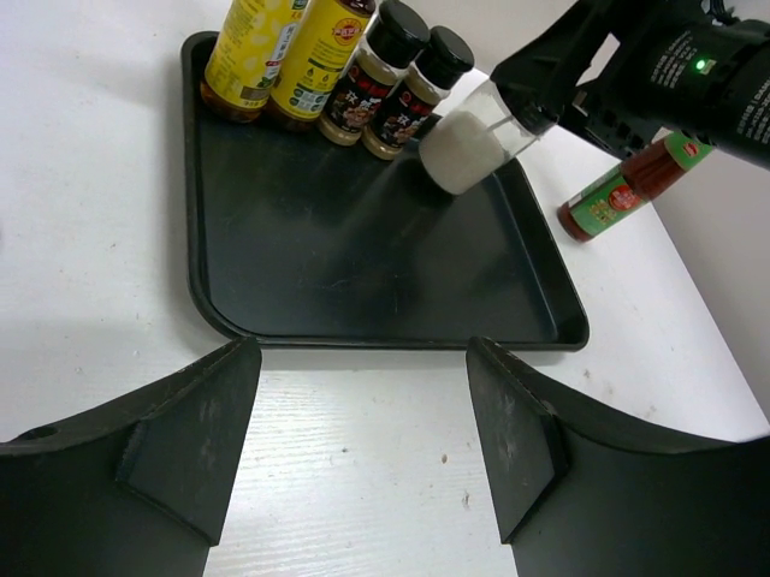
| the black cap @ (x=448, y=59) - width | 1.5 in |
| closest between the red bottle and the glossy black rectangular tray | the glossy black rectangular tray |
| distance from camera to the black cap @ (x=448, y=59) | 13.0 in |
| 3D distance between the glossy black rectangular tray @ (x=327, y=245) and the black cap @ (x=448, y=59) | 6.2 in |
